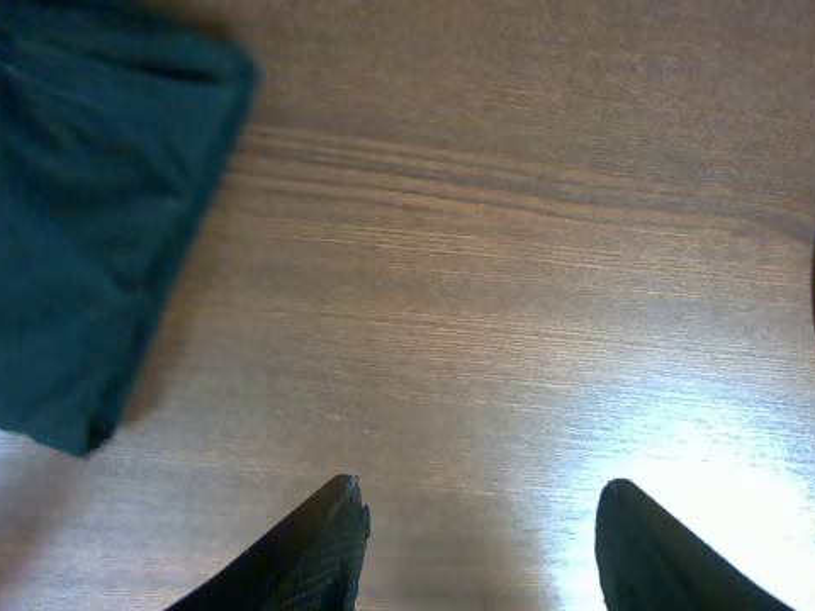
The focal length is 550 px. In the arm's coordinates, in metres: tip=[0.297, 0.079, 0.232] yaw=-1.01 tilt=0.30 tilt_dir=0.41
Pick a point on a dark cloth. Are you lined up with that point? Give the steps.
Dark cloth: pixel (94, 95)
Going straight down, the gripper lands at: (462, 309)
Offset right in the picture ≈ -0.210 m
Offset up in the picture ≈ 0.121 m
Picture right, in the arm's axes = (cos(yaw), sin(yaw)) = (cos(-1.01), sin(-1.01)) = (0.532, -0.847)
Picture up, in the arm's axes = (-sin(yaw), cos(yaw)) = (0.847, 0.532)
Move = offset right × picture right + offset up × picture up = -0.210 × (0.532, -0.847) + 0.121 × (0.847, 0.532) = (-0.009, 0.242) m
Target = tip + move = (0.297, 0.079) + (-0.009, 0.242) = (0.288, 0.321) m
Length of the move = √((-0.009)² + 0.242²) = 0.242 m
Lined up (within 0.02 m)? 0.242 ≥ 0.02, so no
